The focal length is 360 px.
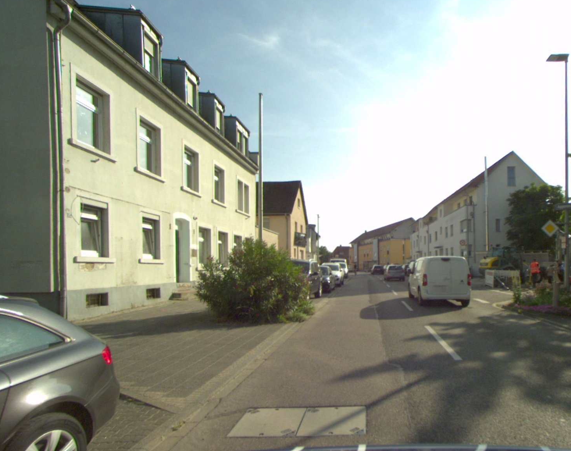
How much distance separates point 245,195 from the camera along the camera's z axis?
77.0 ft

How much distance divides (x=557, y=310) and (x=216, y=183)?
16.6m

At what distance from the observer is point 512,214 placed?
3301 cm

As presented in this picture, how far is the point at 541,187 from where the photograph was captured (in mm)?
34166

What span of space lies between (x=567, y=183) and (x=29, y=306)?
15.4m

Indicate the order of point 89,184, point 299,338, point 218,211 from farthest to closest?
1. point 218,211
2. point 89,184
3. point 299,338

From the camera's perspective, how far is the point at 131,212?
1289cm

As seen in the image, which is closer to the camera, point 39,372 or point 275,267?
point 39,372

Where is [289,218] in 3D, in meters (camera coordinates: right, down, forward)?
(0.69, -0.55, 34.37)

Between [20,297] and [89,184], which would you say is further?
[89,184]

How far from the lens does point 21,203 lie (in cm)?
1008

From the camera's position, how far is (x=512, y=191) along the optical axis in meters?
34.7

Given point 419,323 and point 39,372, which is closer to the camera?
point 39,372

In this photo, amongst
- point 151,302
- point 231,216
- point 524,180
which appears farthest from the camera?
point 524,180

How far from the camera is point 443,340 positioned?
7141mm

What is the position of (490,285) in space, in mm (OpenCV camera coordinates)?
(12677, 3586, 19605)

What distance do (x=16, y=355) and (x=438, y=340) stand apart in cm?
704

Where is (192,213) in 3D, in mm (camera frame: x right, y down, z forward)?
(-3731, -416, 16624)

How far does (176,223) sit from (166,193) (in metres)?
1.62

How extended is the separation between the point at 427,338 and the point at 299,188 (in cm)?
3059

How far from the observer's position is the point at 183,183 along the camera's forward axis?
16.1 m

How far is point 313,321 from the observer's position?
10.2m

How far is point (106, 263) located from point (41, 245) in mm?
1908
